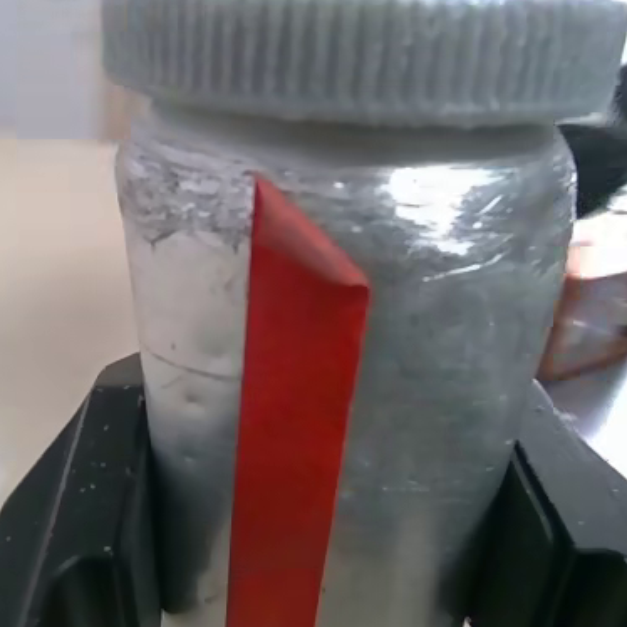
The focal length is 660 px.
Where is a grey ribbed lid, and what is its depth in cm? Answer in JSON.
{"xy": [191, 51], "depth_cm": 5.5}
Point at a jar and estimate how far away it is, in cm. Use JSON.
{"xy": [396, 104], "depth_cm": 5.3}
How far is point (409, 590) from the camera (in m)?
0.07
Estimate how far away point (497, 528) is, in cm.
6.9
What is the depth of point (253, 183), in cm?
5.6
